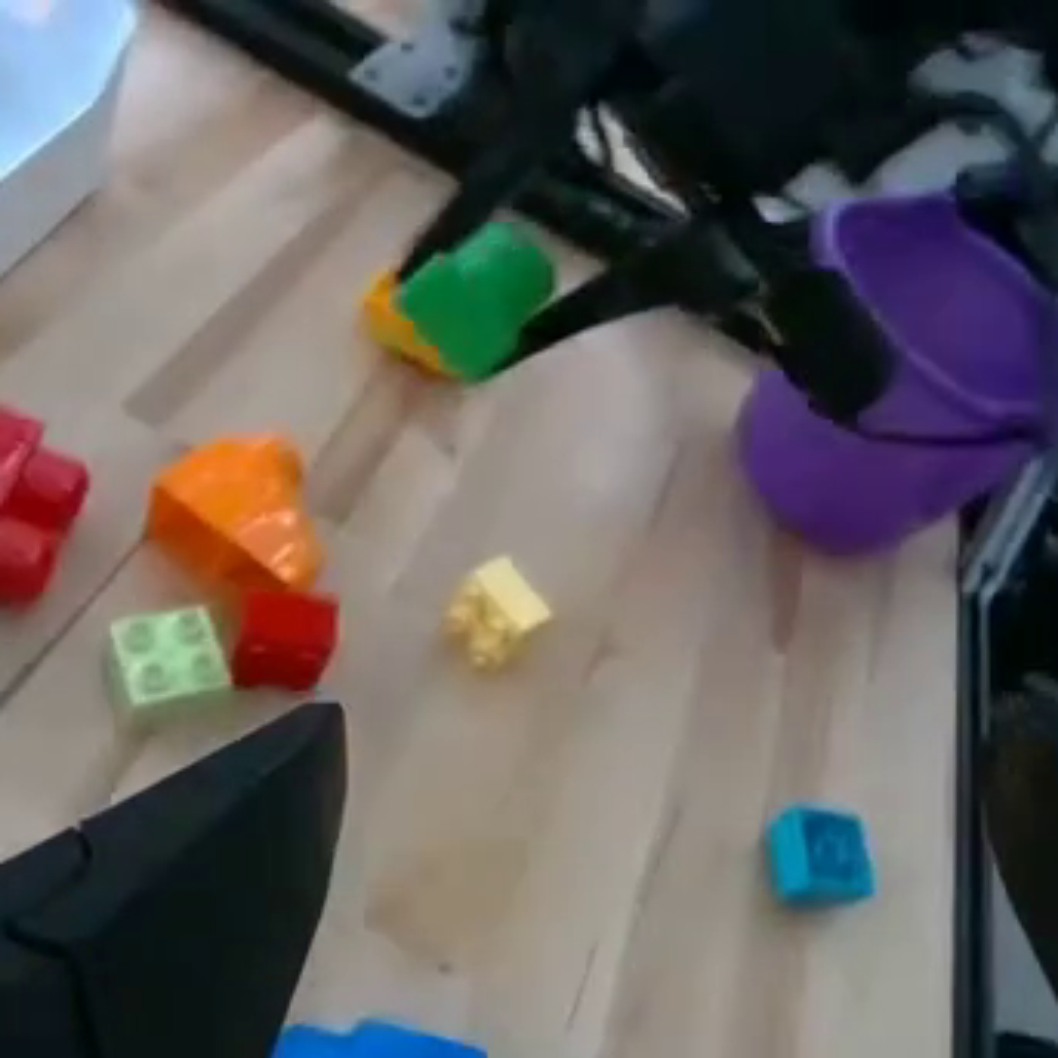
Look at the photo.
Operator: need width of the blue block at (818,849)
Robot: 4.0 cm
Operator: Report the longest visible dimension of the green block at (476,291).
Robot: 3.9 cm
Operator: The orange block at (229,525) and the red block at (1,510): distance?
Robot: 7.1 cm
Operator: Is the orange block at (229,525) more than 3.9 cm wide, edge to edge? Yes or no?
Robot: yes
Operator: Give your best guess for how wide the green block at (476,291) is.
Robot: 2.8 cm
